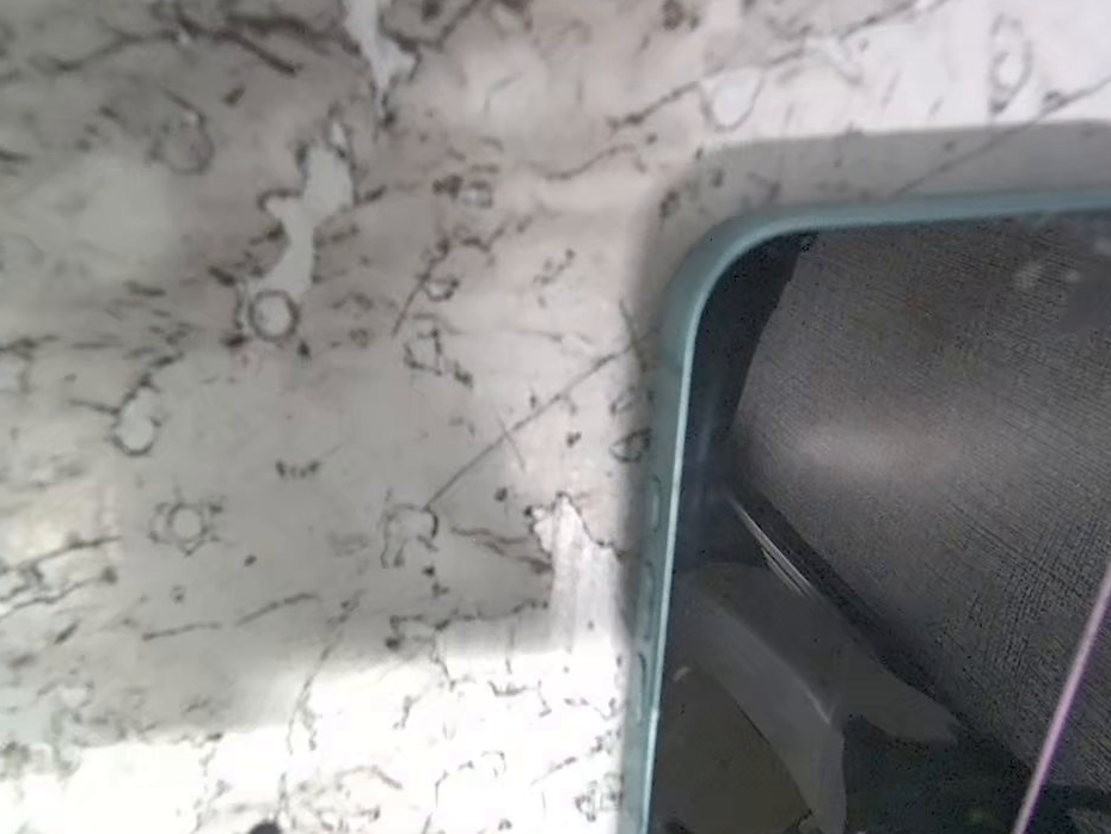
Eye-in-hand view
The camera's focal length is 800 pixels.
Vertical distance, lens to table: 8.9cm
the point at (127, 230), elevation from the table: 0.0cm
